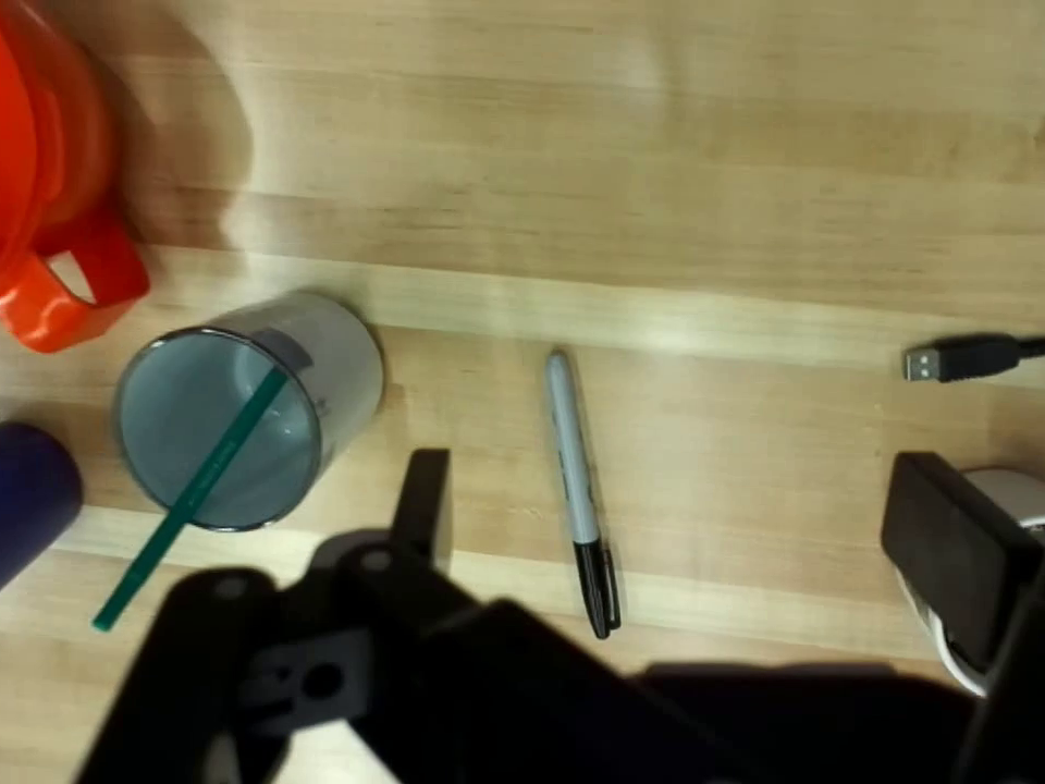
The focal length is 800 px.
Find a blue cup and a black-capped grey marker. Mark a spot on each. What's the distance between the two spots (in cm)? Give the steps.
Blue cup: at (7, 497), depth ~ 34.0 cm
Black-capped grey marker: at (578, 490), depth ~ 35.8 cm
Offset in the image plane ~ 24.4 cm
Depth offset = 35.8 - 34.0 = 1.8 cm
Total distance = sqrt(offset in the image plane**2 + depth offset**2) = sqrt(24.4**2 + 1.8**2) = 24.5 cm
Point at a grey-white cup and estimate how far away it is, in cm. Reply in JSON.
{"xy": [351, 366], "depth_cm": 31.4}
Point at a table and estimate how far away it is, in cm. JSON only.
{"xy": [751, 217], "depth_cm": 32.8}
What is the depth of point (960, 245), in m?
0.32
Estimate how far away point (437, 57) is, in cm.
32.2
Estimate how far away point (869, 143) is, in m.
0.32
